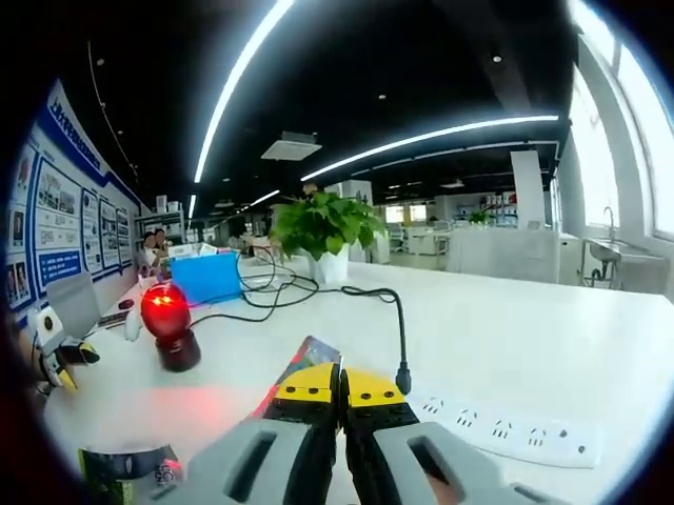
> For the log: distance between the potted plant at (326, 237) and the scanner at (167, 320)? Roughly is fine. Answer in a sentence.
The distance is about 49 cm.
> The scanner at (167, 320) nearer to the lens than the potted plant at (326, 237)? Write 1 for yes and 0 for no.
1
> Along the viewing direction, how far away is the blue box at (204, 279)? Roughly is fine. Answer in a sentence.
It's 55 cm away.
> Tell me the distance from the camera to the spot at pixel (519, 166). Roughly is fine. Answer in a sentence.
I'd say 349 cm.
> The spot at pixel (313, 160) is how far from the camera? Roughly is fine. Answer in a sentence.
It's 454 cm away.
> What's the distance between the spot at pixel (345, 265) and the blue box at (204, 279)? Roughly is fine. Tell me briefly.
approx 47 cm
> Is the spot at pixel (518, 203) nearer the camera than the spot at pixel (345, 265), or is it the reverse? Answer in a sentence.
The spot at pixel (345, 265) is closer.
